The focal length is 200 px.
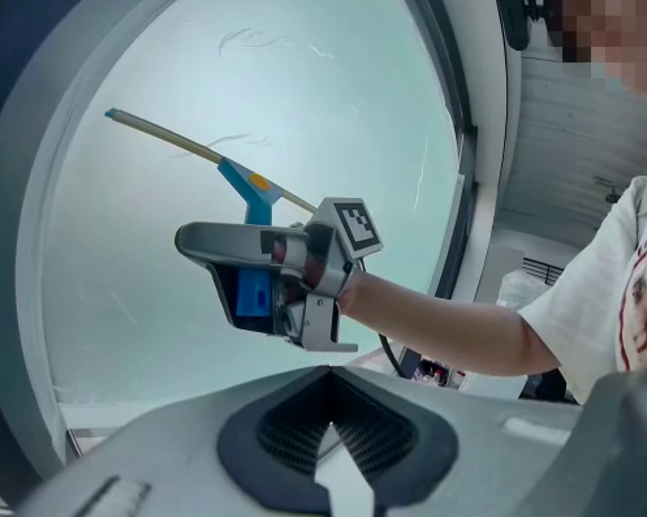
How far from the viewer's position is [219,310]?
0.790ft

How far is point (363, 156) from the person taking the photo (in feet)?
1.28

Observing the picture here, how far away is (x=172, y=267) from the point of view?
18.8 cm

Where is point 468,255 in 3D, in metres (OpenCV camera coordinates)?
(1.648, -0.043, 1.941)

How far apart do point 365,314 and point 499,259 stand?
2.42 meters

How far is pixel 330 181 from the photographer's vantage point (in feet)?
1.10

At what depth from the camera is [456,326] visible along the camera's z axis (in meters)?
0.20

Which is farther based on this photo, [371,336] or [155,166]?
[371,336]

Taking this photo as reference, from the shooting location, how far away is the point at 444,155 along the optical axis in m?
0.88

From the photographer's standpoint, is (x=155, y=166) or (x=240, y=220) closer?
(x=155, y=166)

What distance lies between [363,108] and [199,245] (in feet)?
1.36

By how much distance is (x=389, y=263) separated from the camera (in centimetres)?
61.6

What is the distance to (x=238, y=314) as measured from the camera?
0.16 meters

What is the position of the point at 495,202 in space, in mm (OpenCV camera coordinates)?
(2040, -692, 1853)

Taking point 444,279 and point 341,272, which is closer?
point 341,272

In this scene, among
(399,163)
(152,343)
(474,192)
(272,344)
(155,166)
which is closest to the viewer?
(155,166)

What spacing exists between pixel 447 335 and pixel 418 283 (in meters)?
0.89

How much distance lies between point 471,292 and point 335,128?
2.30 m

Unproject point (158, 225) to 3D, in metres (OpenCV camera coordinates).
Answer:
(-0.171, -0.035, 0.168)

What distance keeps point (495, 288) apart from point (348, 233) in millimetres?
2406

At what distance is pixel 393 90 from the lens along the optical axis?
417mm

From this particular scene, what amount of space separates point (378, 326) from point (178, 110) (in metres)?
0.32

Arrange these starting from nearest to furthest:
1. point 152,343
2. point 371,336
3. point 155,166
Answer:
1. point 155,166
2. point 152,343
3. point 371,336
